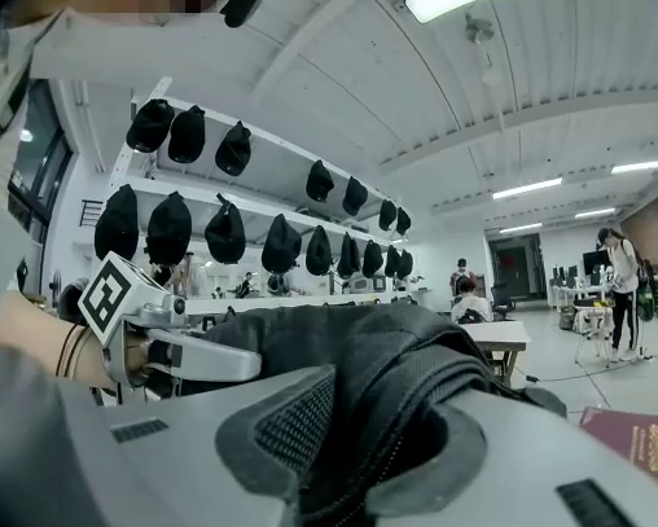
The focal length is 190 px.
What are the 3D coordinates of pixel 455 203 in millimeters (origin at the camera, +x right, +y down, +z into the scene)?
(2690, -1327, 3609)

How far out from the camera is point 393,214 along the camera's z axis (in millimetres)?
1532

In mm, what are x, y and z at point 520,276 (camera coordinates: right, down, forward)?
(4849, 295, 3614)

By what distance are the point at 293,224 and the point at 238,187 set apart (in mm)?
744

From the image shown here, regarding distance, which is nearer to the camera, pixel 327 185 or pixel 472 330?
pixel 327 185

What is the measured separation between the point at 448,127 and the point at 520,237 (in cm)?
405.7

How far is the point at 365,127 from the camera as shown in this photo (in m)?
2.03

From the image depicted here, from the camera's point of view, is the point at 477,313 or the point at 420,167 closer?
the point at 477,313

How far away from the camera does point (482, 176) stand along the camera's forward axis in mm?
2658

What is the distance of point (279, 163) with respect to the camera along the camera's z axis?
3.799 feet

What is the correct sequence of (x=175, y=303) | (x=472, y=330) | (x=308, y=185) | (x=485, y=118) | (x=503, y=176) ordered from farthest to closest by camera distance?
(x=503, y=176) → (x=485, y=118) → (x=472, y=330) → (x=308, y=185) → (x=175, y=303)

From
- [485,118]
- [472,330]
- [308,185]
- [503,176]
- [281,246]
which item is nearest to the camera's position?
[281,246]

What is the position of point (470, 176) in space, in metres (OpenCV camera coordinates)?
(2.418, -1.557, 2.722)

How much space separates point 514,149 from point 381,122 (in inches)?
80.09

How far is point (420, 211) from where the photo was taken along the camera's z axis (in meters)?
4.12

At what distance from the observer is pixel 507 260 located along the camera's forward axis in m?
3.88

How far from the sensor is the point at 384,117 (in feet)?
6.06

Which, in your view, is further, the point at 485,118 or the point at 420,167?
the point at 420,167

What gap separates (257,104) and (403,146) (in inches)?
72.86

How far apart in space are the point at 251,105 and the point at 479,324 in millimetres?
3068

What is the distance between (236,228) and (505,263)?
19.256 ft

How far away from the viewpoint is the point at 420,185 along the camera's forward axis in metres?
3.19

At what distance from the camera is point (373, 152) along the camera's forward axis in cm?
245.1
